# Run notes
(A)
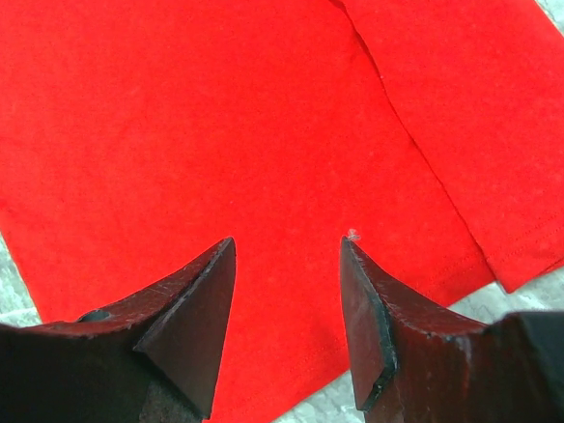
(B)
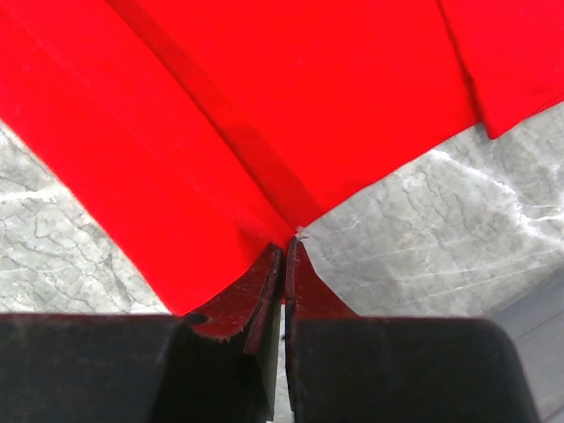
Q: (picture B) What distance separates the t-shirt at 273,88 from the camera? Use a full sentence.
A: The t-shirt at 273,88 is at a depth of 15.8 centimeters.
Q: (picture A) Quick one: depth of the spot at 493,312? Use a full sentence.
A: The camera's distance to the spot at 493,312 comes out to 21.3 centimeters.
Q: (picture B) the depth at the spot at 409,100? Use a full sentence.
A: The camera is separated from the spot at 409,100 by 16.3 centimeters.
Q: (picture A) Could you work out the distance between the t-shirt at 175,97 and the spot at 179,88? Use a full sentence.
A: A straight line from the t-shirt at 175,97 to the spot at 179,88 would be 0.6 centimeters long.
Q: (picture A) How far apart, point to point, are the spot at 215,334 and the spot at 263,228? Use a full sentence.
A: The estimated distance from the spot at 263,228 to the spot at 215,334 is 12.7 centimeters.
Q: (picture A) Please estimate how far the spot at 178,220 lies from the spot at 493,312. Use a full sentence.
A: Between the spot at 178,220 and the spot at 493,312, the distance is 20.2 centimeters.
